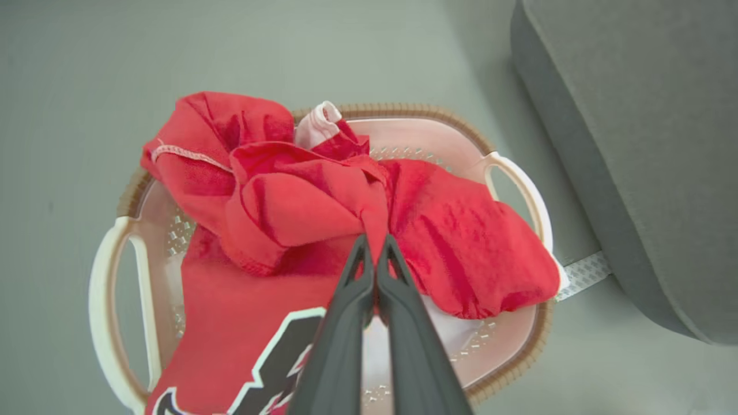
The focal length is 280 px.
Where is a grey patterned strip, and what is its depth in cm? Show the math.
Location: (584, 270)
Edge pixels: (573, 262), (585, 289)
Span in pixels = sqrt((585 - 573)**2 + (289 - 262)**2) = 30 px
Physical span ~ 4.4 cm
Distance = focal length * physical span / span in pixels = 280 * 4.4 / 30 = 41.1 cm
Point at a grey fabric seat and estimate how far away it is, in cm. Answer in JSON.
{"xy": [634, 127], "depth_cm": 29.8}
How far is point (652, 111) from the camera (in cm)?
28.0
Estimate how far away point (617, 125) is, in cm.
31.3
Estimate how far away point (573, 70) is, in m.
0.341
